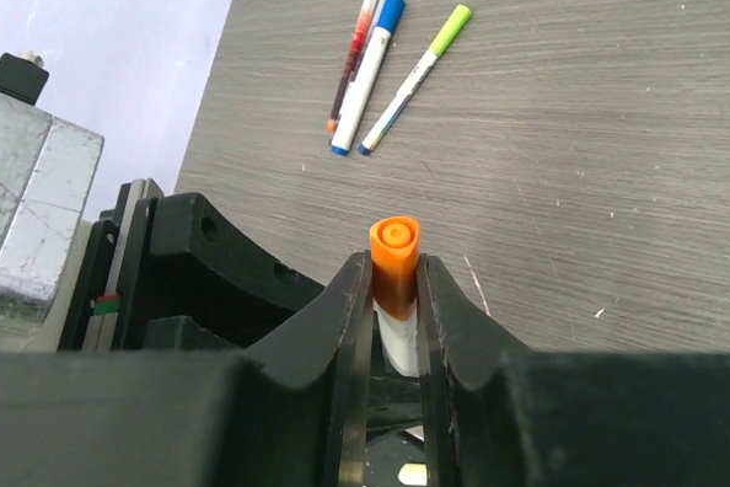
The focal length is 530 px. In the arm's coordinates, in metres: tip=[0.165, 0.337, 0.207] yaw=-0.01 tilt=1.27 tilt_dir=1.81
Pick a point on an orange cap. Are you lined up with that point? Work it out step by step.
Orange cap: pixel (393, 231)
Going straight down, the gripper lands at: (393, 268)
Error right in the image ≈ 0.015 m
Error up in the image ≈ 0.004 m
Image right, in the arm's axes = (cos(yaw), sin(yaw)) = (cos(-0.01), sin(-0.01)) = (1.000, -0.010)
Image up, in the arm's axes = (-sin(yaw), cos(yaw)) = (0.010, 1.000)
Move = error right * image right + error up * image up = 0.015 * (1.000, -0.010) + 0.004 * (0.010, 1.000) = (0.015, 0.004) m
New position = tip + move = (0.165, 0.337) + (0.015, 0.004) = (0.180, 0.341) m
Distance to move = sqrt(0.015^2 + 0.004^2) = 0.016 m
Lined up (within 0.02 m)? 0.016 < 0.02, so yes
